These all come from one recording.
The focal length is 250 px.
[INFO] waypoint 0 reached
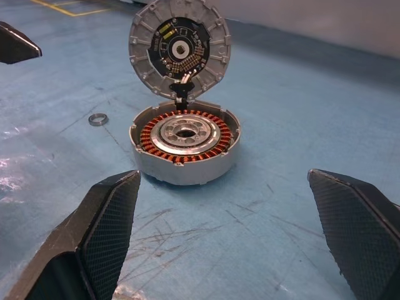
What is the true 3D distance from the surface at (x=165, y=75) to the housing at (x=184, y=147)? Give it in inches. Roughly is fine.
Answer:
Best guess: 3 inches.
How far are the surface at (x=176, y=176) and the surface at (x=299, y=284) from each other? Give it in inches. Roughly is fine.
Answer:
It's about 5 inches.
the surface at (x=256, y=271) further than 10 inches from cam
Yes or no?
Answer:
No
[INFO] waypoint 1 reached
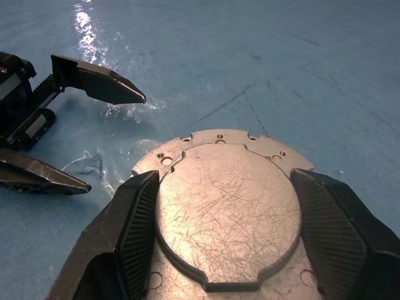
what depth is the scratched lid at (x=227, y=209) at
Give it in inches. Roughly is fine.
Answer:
4 inches.
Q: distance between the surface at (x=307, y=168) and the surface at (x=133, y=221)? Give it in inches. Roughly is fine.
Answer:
About 3 inches apart.
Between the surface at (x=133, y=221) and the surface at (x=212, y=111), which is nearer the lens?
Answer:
The surface at (x=133, y=221).
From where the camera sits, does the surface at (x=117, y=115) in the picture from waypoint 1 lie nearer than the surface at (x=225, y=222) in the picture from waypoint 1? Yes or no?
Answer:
No
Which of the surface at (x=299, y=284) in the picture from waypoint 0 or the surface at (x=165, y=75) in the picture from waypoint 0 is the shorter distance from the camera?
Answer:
The surface at (x=299, y=284) in the picture from waypoint 0 is nearer the lens.
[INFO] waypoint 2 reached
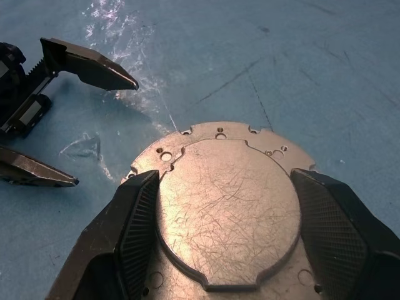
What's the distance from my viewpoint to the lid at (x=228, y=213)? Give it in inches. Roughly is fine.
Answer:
The depth is 4 inches.
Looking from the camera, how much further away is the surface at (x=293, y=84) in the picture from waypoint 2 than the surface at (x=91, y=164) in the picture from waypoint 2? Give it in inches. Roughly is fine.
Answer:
1 inch behind.
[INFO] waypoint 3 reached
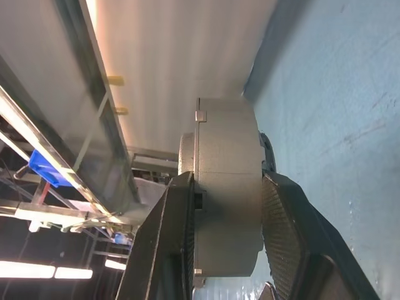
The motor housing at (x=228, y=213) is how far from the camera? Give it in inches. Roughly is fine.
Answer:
4 inches or so.
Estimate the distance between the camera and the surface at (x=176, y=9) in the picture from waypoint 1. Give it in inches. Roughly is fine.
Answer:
Maybe 13 inches.
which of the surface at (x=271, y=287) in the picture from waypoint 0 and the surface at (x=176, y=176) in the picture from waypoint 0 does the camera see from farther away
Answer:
The surface at (x=176, y=176) in the picture from waypoint 0 is the farther one.
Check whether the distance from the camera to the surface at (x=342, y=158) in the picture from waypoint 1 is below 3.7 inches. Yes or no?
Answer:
No
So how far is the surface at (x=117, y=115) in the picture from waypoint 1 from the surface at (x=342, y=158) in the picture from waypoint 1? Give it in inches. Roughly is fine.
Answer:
That's roughly 7 inches.
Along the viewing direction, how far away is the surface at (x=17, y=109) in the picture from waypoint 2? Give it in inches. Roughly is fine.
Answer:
About 6 inches from the camera.
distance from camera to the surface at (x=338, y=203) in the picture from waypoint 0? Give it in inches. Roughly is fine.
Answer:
The surface at (x=338, y=203) in the picture from waypoint 0 sits about 3 inches away.
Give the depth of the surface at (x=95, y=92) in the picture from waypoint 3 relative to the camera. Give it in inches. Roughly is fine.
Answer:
About 25 inches.
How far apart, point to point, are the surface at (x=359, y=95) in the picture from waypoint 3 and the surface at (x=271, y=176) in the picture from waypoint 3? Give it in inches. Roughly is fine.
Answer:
It's about 8 inches.
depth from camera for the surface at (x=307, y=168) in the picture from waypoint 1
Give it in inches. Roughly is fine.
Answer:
Around 4 inches.
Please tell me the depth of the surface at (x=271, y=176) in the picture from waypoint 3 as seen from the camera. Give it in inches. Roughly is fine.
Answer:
Its depth is about 3 inches.
